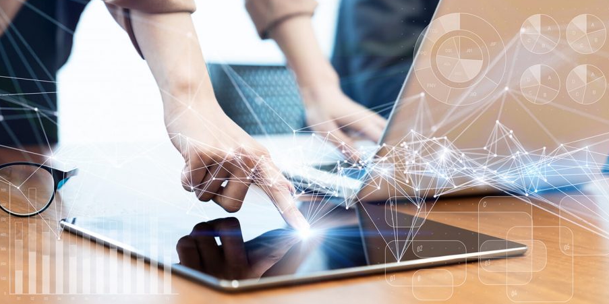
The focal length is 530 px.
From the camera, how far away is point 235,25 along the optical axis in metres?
0.55

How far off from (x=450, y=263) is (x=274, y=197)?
21cm

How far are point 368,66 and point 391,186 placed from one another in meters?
0.14

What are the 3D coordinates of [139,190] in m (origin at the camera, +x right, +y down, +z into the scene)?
(-0.18, 0.04, 0.58)

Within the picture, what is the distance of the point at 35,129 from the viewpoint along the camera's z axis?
0.60m

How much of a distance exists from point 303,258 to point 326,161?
211mm

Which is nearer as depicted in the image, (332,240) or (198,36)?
(332,240)

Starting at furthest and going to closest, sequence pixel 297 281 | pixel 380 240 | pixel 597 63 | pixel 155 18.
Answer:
pixel 597 63
pixel 155 18
pixel 380 240
pixel 297 281

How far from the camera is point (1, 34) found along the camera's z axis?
62 cm

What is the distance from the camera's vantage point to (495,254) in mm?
412

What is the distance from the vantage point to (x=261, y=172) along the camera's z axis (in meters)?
0.56

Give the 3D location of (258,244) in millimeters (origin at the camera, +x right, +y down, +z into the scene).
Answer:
(-37, 75, 424)

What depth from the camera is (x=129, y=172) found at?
584 millimetres

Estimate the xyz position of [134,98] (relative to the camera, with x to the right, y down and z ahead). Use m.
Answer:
(-0.18, -0.06, 0.56)

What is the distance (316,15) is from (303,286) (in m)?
0.33

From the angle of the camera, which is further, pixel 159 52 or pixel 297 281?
pixel 159 52

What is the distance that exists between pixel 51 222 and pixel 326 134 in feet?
0.93

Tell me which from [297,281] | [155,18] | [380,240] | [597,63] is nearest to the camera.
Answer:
[297,281]

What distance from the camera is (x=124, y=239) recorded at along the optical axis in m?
0.40

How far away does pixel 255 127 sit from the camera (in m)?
0.56

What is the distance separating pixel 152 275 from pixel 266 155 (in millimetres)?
234

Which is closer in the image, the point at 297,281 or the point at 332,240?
the point at 297,281

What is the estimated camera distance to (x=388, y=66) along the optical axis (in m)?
0.58
